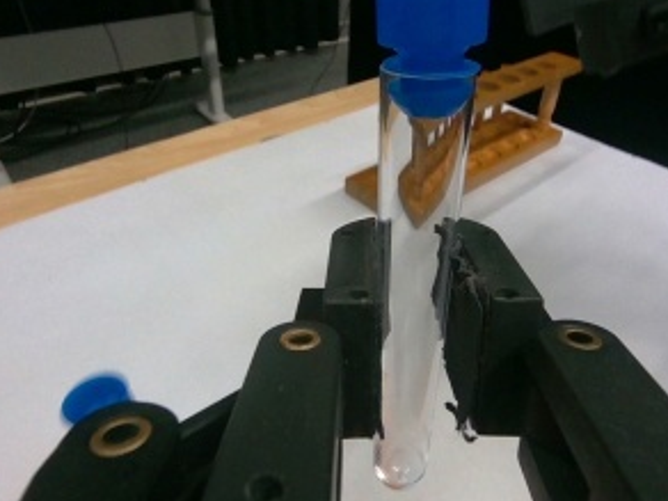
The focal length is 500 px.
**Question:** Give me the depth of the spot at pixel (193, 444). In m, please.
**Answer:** 0.065 m

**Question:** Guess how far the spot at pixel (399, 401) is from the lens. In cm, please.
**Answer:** 9.3 cm

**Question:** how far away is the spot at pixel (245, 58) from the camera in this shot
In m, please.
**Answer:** 2.418 m

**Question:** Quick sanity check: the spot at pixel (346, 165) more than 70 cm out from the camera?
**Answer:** nope

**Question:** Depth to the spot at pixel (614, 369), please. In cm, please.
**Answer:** 6.3 cm

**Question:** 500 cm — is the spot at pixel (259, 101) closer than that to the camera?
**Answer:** yep

